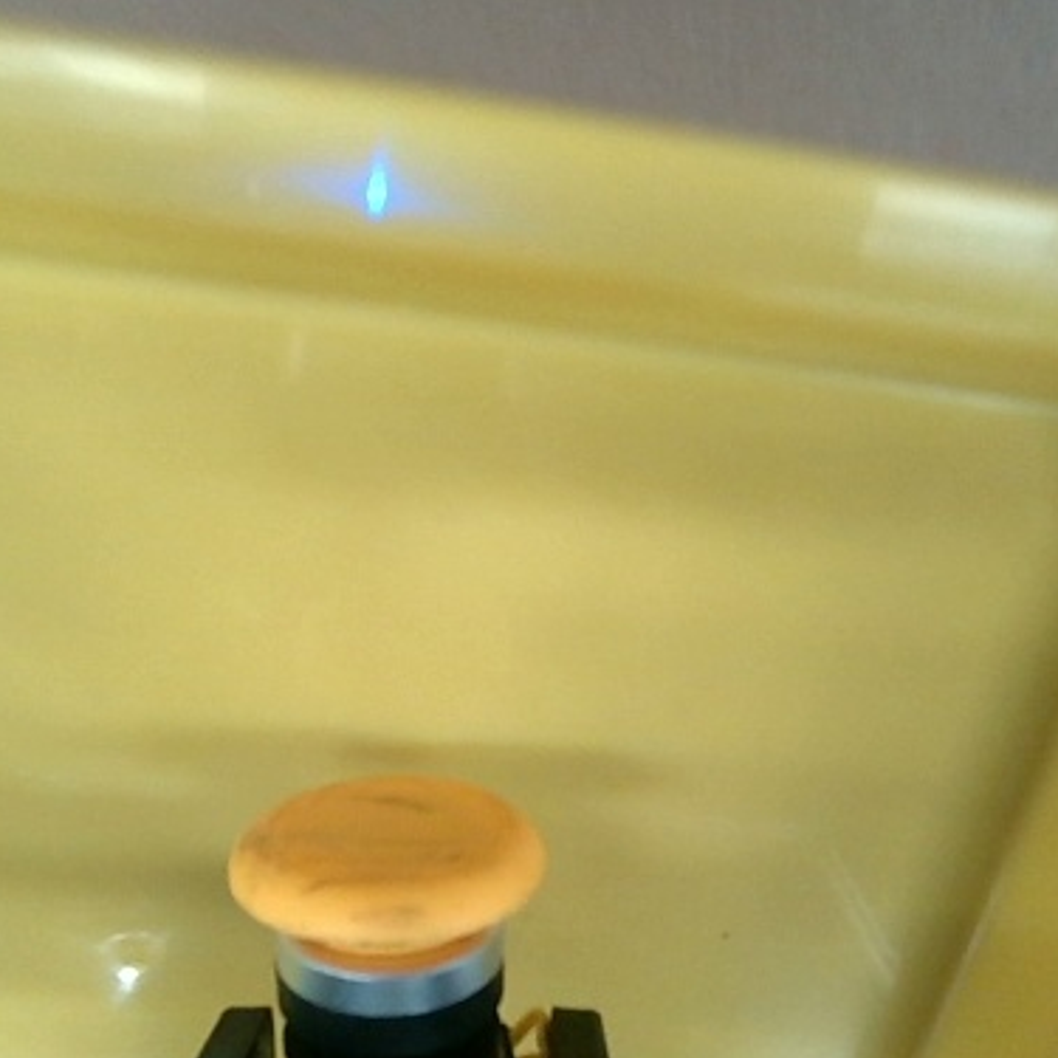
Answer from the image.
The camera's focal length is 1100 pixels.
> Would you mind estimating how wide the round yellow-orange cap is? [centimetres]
4.0
